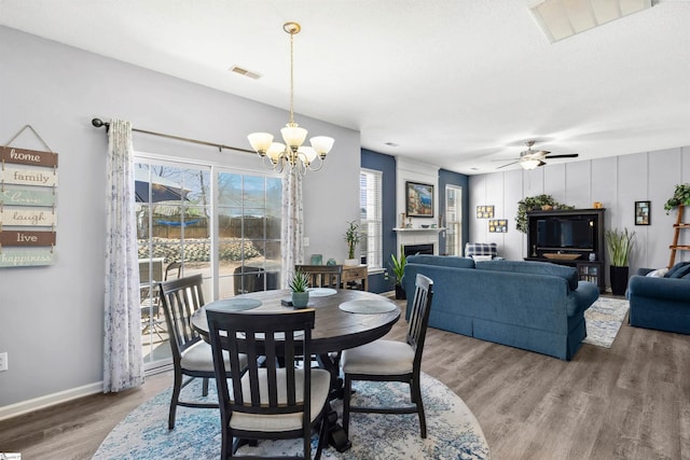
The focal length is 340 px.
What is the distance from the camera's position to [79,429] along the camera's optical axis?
7.61 feet

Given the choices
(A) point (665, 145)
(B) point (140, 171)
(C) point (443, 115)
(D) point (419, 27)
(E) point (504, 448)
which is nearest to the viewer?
(E) point (504, 448)

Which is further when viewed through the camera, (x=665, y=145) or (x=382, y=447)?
(x=665, y=145)

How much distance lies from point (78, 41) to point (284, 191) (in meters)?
2.21

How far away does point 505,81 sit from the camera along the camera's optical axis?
3344 mm

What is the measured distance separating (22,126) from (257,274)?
7.87 ft

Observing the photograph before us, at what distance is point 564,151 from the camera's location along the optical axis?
20.8 ft

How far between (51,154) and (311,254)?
2.80 metres

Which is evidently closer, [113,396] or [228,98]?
[113,396]

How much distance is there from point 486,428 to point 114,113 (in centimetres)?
386

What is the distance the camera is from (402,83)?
3406mm

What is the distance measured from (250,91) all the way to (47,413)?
130 inches

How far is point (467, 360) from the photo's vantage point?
3.44 meters

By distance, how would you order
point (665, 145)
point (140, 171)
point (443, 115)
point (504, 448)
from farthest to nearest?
point (665, 145) → point (443, 115) → point (140, 171) → point (504, 448)

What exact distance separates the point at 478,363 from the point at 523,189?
243 inches

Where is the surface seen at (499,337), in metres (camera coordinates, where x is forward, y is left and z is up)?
(3.85, -1.77, -1.23)

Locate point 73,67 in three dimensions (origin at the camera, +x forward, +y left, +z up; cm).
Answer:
(275, 221, 133)

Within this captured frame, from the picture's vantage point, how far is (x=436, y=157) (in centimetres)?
699

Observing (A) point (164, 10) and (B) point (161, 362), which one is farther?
(B) point (161, 362)

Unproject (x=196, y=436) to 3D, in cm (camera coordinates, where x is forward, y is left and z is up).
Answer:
(221, 97, -136)

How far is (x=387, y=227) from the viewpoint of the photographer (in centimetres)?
660

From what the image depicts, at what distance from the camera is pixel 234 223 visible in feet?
12.4

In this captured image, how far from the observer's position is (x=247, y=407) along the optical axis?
1.63 metres
